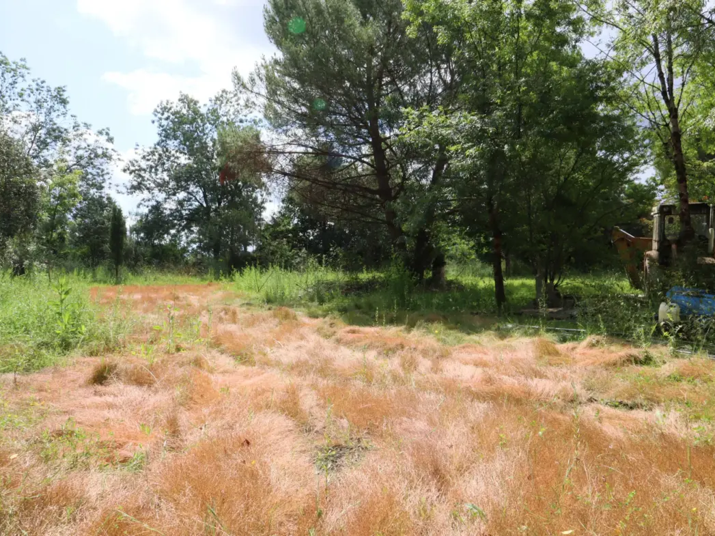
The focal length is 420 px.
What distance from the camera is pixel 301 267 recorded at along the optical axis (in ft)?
42.2

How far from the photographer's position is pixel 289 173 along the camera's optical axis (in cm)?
1077

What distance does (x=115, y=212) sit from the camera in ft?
58.6

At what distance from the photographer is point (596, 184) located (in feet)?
23.9

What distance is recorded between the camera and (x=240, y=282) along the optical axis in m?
11.6

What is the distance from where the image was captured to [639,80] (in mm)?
8053

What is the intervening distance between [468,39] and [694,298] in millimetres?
5509

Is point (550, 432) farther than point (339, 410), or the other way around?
point (339, 410)

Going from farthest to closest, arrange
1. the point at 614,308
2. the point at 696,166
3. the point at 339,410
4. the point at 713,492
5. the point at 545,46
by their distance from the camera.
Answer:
1. the point at 696,166
2. the point at 545,46
3. the point at 614,308
4. the point at 339,410
5. the point at 713,492

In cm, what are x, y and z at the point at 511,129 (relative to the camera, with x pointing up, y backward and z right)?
(230, -688, 257)

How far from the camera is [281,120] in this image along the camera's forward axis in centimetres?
1030

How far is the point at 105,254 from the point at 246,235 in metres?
10.8

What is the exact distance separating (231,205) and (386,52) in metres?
16.9

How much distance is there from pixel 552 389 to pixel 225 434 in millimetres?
2226

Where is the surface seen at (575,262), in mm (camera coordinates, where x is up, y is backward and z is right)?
(106, -8056, 4246)

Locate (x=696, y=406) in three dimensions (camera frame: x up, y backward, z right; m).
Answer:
(-0.86, -2.56, 2.11)

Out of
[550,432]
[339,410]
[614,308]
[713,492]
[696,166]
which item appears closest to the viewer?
[713,492]

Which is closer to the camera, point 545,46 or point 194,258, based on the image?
point 545,46

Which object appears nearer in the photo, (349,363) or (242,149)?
(349,363)

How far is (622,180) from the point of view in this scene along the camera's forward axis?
730 cm

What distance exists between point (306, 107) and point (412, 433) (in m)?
9.05

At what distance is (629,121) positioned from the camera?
24.7ft

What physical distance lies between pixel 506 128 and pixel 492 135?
0.27 metres
